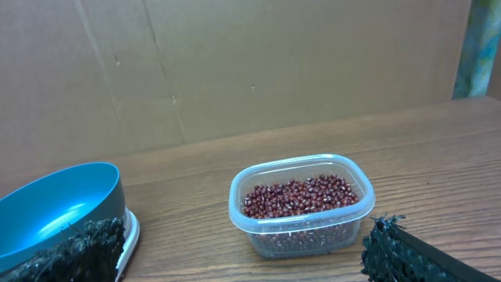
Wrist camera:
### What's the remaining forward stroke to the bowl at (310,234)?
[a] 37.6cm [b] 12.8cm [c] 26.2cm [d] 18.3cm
[b]

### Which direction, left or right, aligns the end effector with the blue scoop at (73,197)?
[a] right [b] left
[b]

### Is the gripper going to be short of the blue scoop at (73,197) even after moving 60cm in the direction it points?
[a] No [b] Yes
[a]

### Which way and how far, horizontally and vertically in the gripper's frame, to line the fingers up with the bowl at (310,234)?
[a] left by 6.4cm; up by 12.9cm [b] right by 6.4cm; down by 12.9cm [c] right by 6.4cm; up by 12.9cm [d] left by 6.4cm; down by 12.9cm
[b]

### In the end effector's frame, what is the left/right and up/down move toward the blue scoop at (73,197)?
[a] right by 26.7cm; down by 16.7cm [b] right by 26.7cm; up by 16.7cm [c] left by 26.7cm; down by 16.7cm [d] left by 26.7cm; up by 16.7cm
[c]

